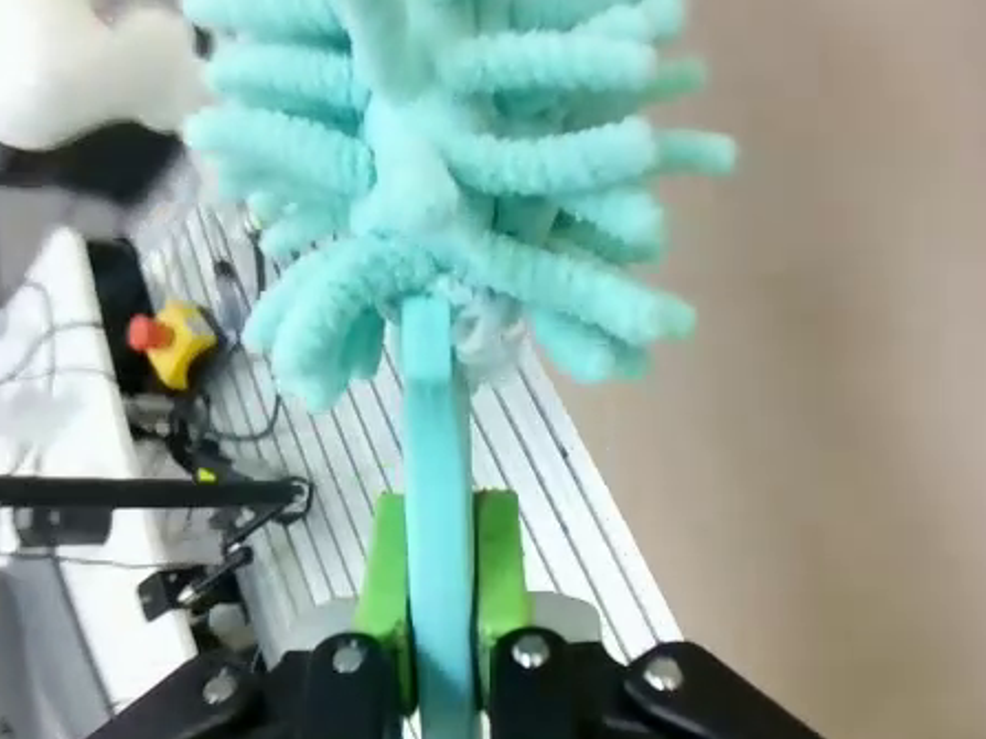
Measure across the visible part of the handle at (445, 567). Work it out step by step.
True size ~ 1.0 cm
Opposite edges: (405, 570), (476, 566)
Apparent size = sqrt((476 - 405)**2 + (570 - 566)**2) = 71 px
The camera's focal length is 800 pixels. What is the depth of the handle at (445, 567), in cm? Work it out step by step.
Distance = focal length * true size / apparent size = 800 * 1.0 / 71 = 11.3 cm
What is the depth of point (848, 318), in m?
0.404
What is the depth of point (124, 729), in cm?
8.8
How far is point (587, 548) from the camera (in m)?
0.615
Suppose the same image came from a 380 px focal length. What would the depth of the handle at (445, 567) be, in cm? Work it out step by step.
Distance = focal length * true size / apparent size = 380 * 1.0 / 71 = 5.4 cm
